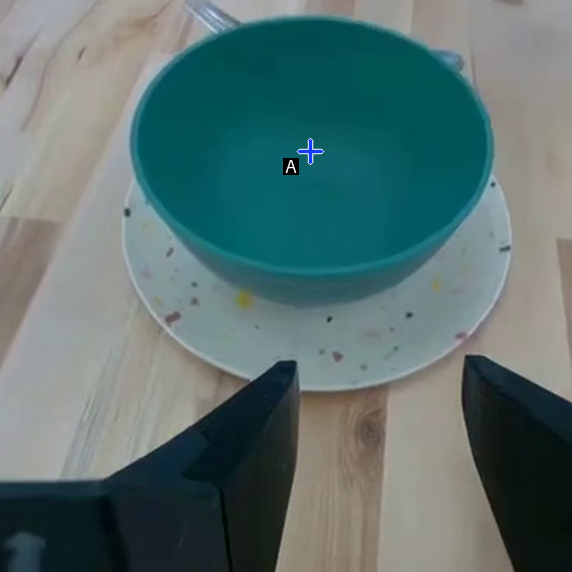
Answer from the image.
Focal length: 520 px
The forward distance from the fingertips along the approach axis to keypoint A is 8 inches.
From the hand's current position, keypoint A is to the left.
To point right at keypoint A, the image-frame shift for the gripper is up.
